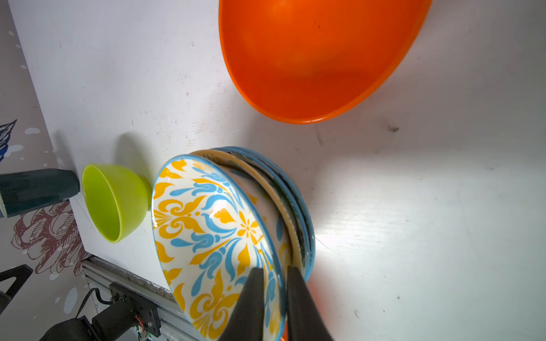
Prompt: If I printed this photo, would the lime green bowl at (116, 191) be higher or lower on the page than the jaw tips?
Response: The lime green bowl at (116, 191) is higher in the photo.

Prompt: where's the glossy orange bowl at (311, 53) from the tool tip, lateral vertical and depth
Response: The glossy orange bowl at (311, 53) is 2.7cm to the right, 9.6cm up and 10.0cm forward.

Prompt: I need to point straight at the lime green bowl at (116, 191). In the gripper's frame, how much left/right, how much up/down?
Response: In the end effector's frame, pointing the fingers straight at the lime green bowl at (116, 191) calls for a shift of 20.6cm to the left and 4.8cm down.

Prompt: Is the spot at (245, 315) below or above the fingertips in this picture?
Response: In the picture, the spot at (245, 315) is below the fingertips.

